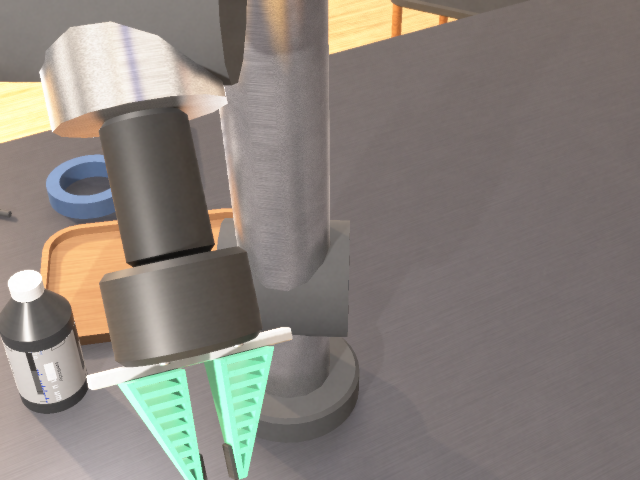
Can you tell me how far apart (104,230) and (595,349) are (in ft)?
1.942

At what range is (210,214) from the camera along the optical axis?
1130 millimetres

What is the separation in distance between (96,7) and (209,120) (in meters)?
0.955

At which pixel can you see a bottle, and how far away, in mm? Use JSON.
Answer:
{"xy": [42, 345], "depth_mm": 843}

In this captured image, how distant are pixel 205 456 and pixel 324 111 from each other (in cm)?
37.9

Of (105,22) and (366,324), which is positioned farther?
(366,324)

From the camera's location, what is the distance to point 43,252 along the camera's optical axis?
107.3 centimetres

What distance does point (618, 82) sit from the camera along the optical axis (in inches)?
55.30

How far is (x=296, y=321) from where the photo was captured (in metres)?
0.788

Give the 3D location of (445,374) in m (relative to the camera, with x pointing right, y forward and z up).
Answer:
(0.130, 0.938, -0.139)

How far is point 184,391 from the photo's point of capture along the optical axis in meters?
0.403

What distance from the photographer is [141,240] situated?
0.401 m

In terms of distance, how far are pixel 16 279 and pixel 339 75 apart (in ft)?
2.393

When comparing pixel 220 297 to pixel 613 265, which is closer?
pixel 220 297

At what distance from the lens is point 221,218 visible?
44.78 inches

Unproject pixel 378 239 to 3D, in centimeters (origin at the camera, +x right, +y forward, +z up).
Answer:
(7.1, 111.0, 0.1)

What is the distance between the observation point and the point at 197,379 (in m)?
0.935
